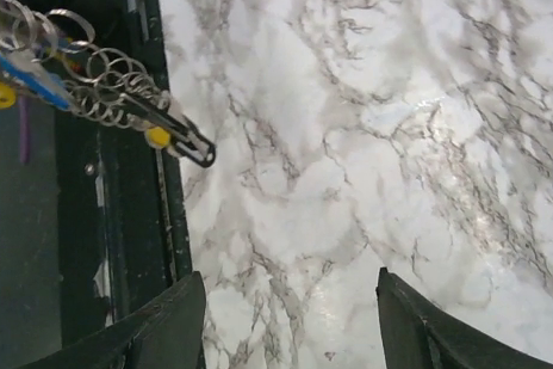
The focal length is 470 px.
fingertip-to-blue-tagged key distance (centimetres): 19.9
